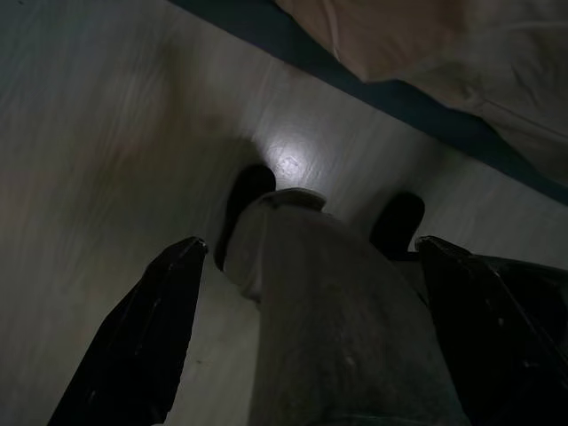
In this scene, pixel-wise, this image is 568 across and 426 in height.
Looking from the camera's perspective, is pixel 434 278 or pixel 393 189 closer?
pixel 434 278

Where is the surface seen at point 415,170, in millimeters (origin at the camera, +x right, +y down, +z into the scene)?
(234, -74, 656)

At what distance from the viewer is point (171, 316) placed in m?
0.083

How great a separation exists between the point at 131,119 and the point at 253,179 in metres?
0.220

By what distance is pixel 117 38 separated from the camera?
55.1cm

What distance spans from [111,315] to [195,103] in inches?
22.33

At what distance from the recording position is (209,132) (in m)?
0.605

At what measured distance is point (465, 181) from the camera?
2.244 feet

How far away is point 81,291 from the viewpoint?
2.062ft

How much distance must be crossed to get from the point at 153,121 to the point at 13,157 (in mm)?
229

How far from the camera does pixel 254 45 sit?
0.565m

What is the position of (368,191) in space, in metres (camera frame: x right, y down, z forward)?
(0.148, -0.037, 0.656)

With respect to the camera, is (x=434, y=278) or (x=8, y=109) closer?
(x=434, y=278)

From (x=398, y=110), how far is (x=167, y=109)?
38.7 centimetres

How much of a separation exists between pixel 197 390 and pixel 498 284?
74.6 cm

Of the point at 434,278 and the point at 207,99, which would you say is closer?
the point at 434,278

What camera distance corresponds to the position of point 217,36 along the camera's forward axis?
56.9cm

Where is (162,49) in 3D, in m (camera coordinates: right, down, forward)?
(-0.195, -0.255, 0.566)

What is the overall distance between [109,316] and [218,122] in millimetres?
558

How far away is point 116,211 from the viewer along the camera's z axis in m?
0.610

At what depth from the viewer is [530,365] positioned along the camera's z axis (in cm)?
6.4
